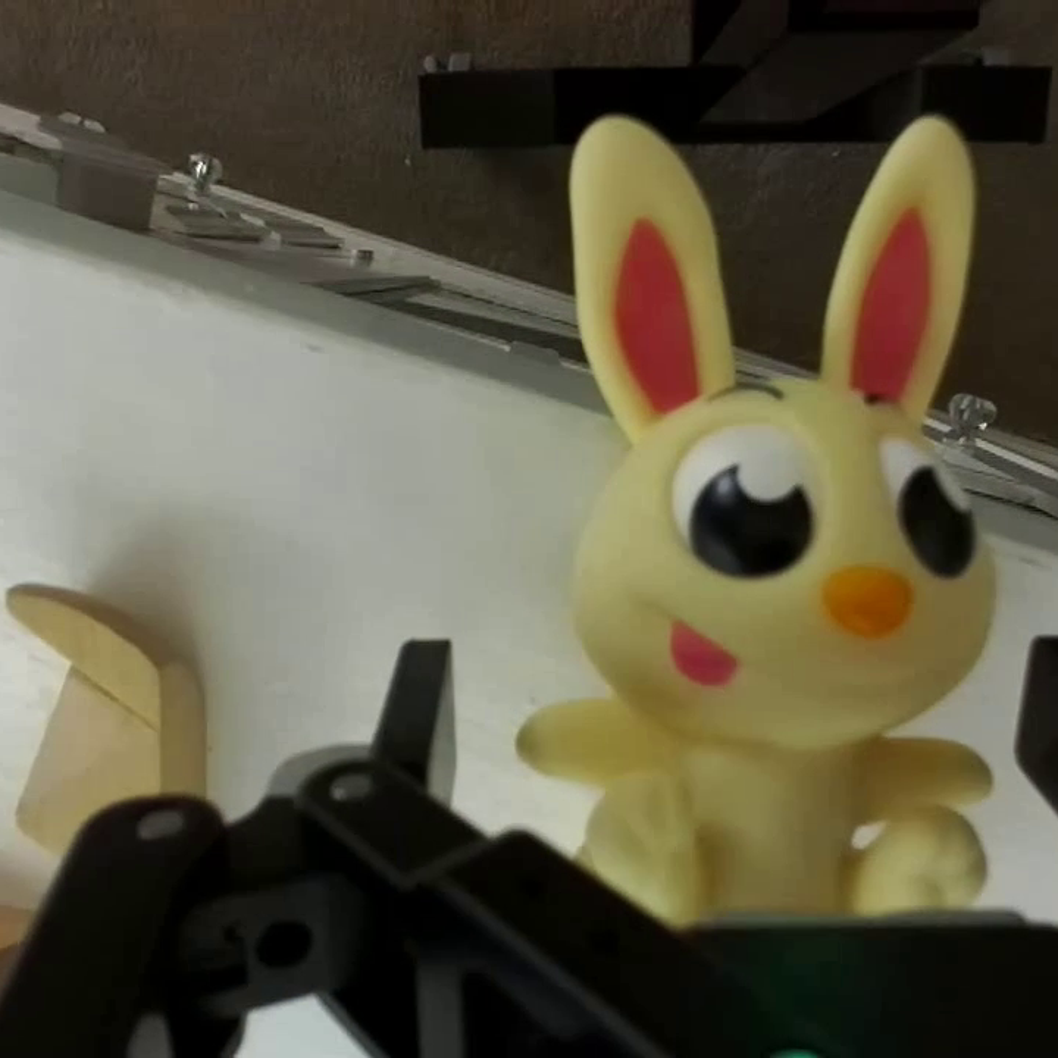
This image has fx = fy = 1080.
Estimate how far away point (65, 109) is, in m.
1.133
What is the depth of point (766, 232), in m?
1.159
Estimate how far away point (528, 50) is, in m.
1.097
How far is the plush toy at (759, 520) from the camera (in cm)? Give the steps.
Physical span ≈ 4.8 cm
Opposite edges: (592, 515), (977, 527)
Span in the image = √((977 − 592)² + (527 − 515)²) = 385 px
Depth = focal length × physical span / span in the image = 1080 × 4.8 / 385 = 13.5 cm
